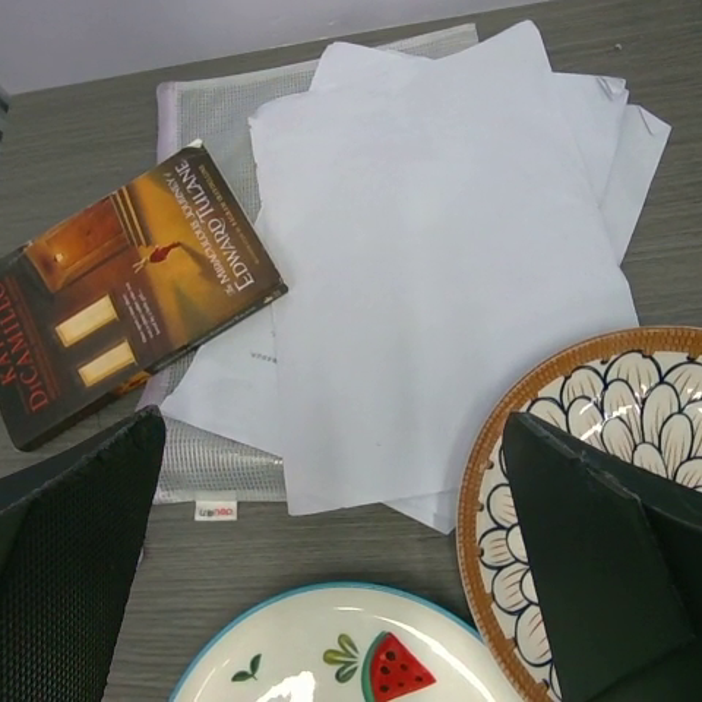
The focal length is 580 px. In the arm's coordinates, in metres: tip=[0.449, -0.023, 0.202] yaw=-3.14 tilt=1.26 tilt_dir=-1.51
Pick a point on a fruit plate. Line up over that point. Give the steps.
Fruit plate: at (340, 642)
Going straight down, the gripper lands at: (400, 503)
Gap right in the picture: about -0.034 m
Gap up in the picture: about -0.067 m
Picture right, in the arm's axes = (cos(yaw), sin(yaw)) = (cos(-3.14), sin(-3.14)) = (-1.000, -0.002)
Picture up, in the arm's axes = (-sin(yaw), cos(yaw)) = (0.002, -1.000)
Move = gap right * picture right + gap up * picture up = -0.034 * (-1.000, -0.002) + (-0.067) * (0.002, -1.000) = (0.034, 0.067) m
Target = tip + move = (0.449, -0.023) + (0.034, 0.067) = (0.483, 0.044) m
Length of the move = sqrt(0.034^2 + 0.067^2) = 0.075 m
Lined up before moving (within 0.02 m)? 0.075 >= 0.02, so no
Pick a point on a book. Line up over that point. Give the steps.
Book: at (154, 269)
Going straight down, the gripper lands at: (400, 503)
Gap right in the picture: about -0.152 m
Gap up in the picture: about 0.148 m
Picture right, in the arm's axes = (cos(yaw), sin(yaw)) = (cos(-3.14), sin(-3.14)) = (-1.000, -0.002)
Picture up, in the arm's axes = (-sin(yaw), cos(yaw)) = (0.002, -1.000)
Move = gap right * picture right + gap up * picture up = -0.152 * (-1.000, -0.002) + 0.148 * (0.002, -1.000) = (0.152, -0.148) m
Target = tip + move = (0.449, -0.023) + (0.152, -0.148) = (0.601, -0.171) m
Length of the move = sqrt(0.152^2 + (-0.148)^2) = 0.212 m
Lined up before moving (within 0.02 m)? 0.212 >= 0.02, so no
